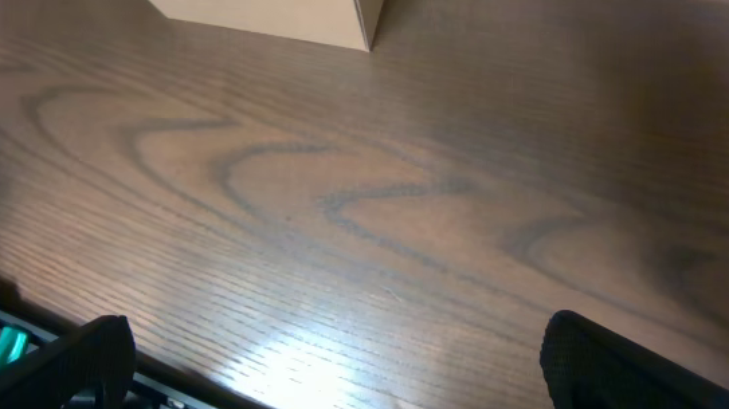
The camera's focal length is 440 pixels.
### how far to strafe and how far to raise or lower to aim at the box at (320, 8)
You'd go 0.011 meters left and 0.058 meters up.

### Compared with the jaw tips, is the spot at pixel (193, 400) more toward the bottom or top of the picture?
The spot at pixel (193, 400) is nearer the bottom of the picture than the jaw tips.

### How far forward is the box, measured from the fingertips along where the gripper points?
Around 0.253 meters forward.

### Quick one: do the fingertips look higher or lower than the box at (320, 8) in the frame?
In the frame, the fingertips appear lower than the box at (320, 8).

